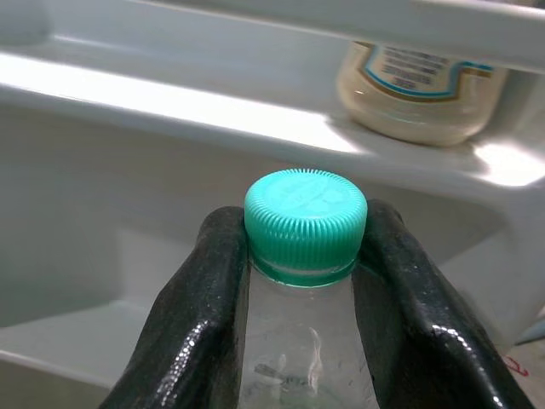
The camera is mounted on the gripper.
The distance between the lens and the spot at [332, 23] is 3.6 inches.
The distance between the lens and the teal cap at [305, 223] is 2.9 inches.
In this photo, of the spot at [525, 204] and the spot at [264, 220], the one closer to the camera is the spot at [264, 220].
Seen from the camera, the spot at [49, 319] lies further off than the spot at [485, 242] by about 5.1 inches.
